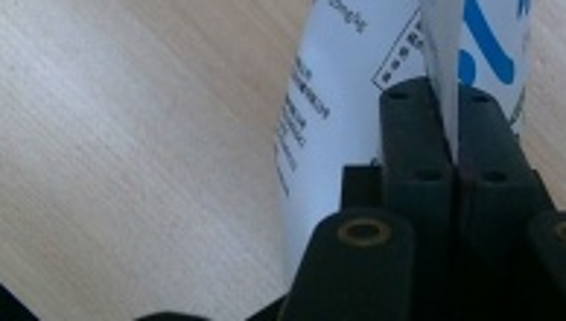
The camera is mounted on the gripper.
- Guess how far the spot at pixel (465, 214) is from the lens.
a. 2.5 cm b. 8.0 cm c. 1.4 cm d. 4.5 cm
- b.
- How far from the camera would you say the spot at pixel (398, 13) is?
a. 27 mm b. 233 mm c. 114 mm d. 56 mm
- c.
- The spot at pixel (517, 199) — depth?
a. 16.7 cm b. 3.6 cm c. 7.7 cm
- c.
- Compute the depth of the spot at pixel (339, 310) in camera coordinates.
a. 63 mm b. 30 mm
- a.
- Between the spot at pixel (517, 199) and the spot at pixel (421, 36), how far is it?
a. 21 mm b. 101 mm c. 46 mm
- c.
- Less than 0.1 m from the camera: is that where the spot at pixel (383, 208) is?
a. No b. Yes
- b.
